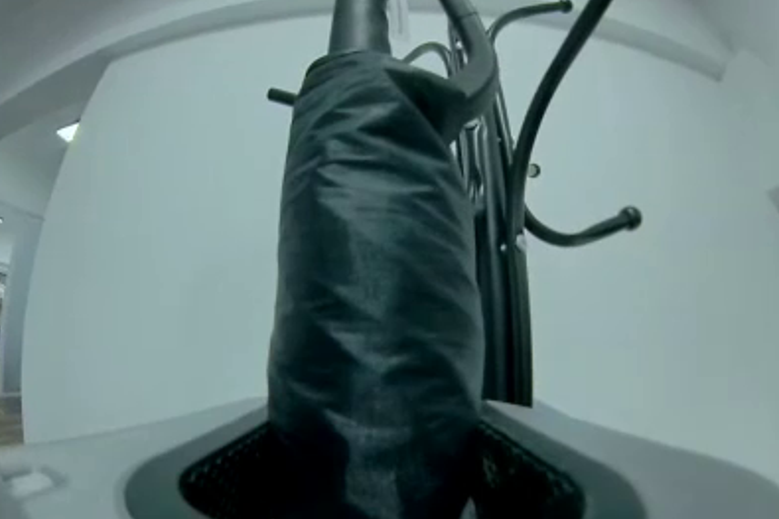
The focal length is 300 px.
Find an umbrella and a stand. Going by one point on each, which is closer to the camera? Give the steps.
Umbrella: at (375, 338), depth: about 7.5 cm
Stand: at (509, 277), depth: about 18.2 cm
Depths: 7.5 < 18.2
Answer: umbrella
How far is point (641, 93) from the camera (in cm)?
67.6
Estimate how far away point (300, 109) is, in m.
0.101
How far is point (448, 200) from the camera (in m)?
0.091
